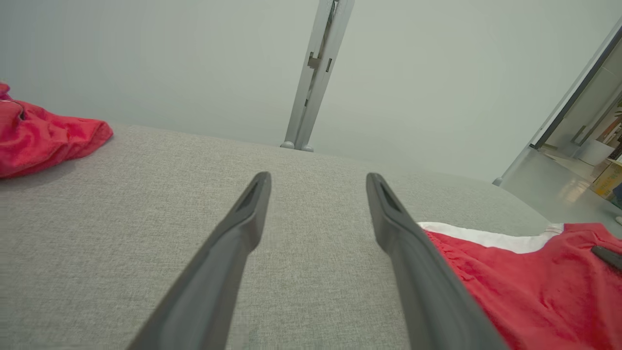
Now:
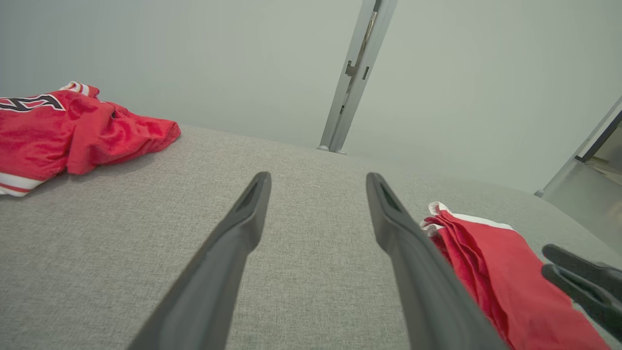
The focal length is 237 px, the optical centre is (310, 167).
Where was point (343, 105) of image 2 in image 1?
[307, 99]
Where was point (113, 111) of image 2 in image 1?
[22, 111]
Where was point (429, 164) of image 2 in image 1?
[395, 157]
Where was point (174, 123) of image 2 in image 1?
[102, 123]
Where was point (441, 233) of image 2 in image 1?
hidden
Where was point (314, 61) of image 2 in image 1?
[274, 52]
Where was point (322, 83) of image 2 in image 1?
[283, 76]
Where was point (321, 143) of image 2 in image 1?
[286, 139]
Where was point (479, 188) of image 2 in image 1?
[441, 181]
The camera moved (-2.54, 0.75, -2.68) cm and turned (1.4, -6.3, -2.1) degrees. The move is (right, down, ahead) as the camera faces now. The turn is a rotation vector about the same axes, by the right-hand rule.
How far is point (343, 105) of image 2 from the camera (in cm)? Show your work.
Match in image 1: (307, 99)
Lens distortion: small
Corrected for the turn = (307, 99) rotated by (-1.4, 6.3, 2.1) degrees = (335, 105)
Shift in x = 335 - 343 = -8 px, too small to triangulate
Estimated depth ≈ 70.0 cm
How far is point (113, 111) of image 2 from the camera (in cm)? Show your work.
Match in image 1: (22, 111)
Lens distortion: too large to triangulate
Estimated depth ≈ 28.0 cm
